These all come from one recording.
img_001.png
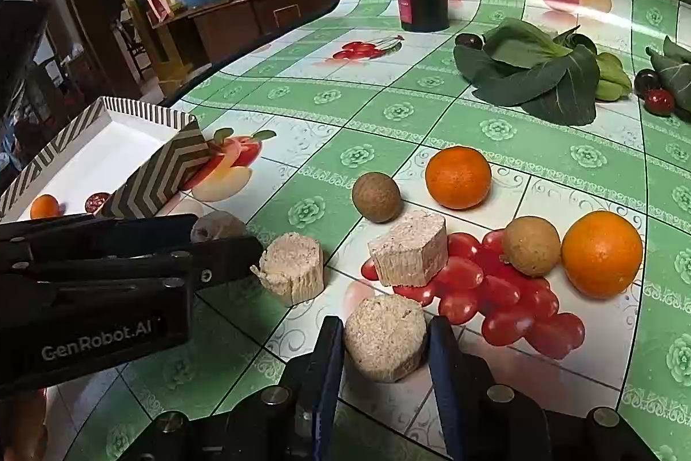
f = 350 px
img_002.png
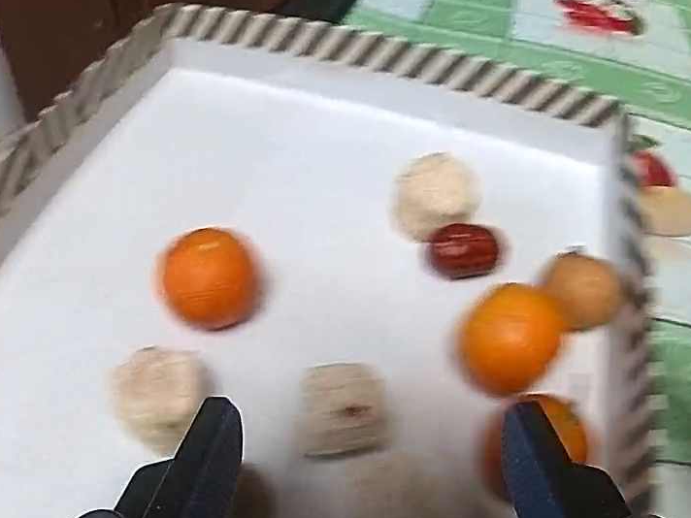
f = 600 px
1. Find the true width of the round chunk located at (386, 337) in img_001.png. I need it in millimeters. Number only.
27
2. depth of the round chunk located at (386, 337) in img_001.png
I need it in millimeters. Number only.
111
